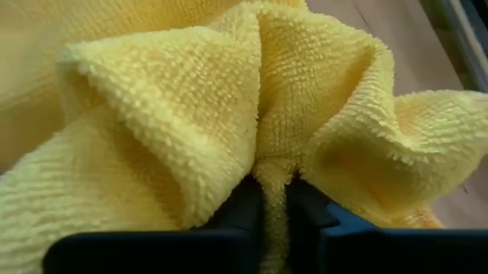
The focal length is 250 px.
* **Euclidean distance to the yellow towel at pixel (x=183, y=114) from fingertips:** 5cm
